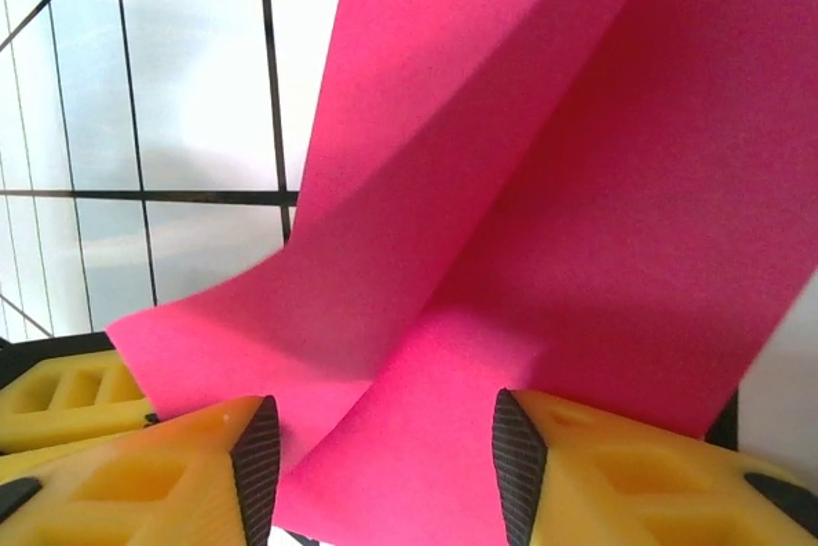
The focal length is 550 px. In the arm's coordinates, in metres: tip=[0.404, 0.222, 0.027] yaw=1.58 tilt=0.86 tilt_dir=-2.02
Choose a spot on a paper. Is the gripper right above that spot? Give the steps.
Paper: pixel (642, 250)
Spot straight below the gripper: (454, 390)
Gap right in the image ≈ 0.034 m
Gap up in the image ≈ 0.031 m
Image right, in the arm's axes = (cos(yaw), sin(yaw)) = (cos(1.58), sin(1.58)) = (-0.009, 1.000)
Image up, in the arm's axes = (-sin(yaw), cos(yaw)) = (-1.000, -0.009)
Move = gap right × image right + gap up × image up = 0.034 × (-0.009, 1.000) + 0.031 × (-1.000, -0.009) = (-0.031, 0.034) m
Target = tip + move = (0.404, 0.222) + (-0.031, 0.034) = (0.373, 0.256) m
Distance to move = √((-0.031)² + 0.034²) = 0.046 m
Lined up (within 0.02 m)? 0.046 ≥ 0.02, so no
